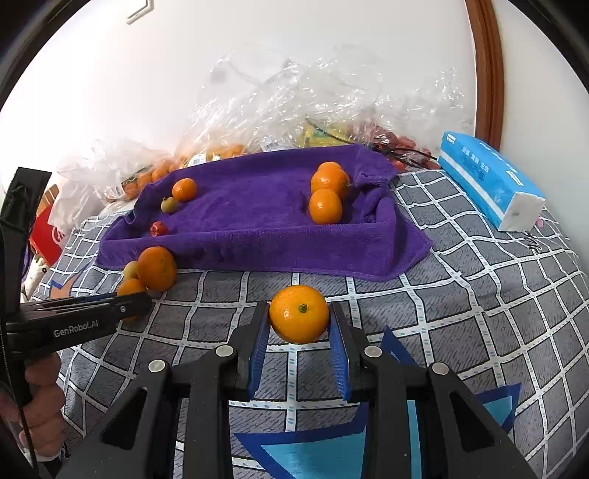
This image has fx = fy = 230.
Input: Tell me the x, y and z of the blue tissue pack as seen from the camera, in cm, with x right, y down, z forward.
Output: (21.0, -8.3, 18.0)
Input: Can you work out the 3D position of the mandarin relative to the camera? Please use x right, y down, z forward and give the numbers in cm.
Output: (0.0, 2.8, 10.1)
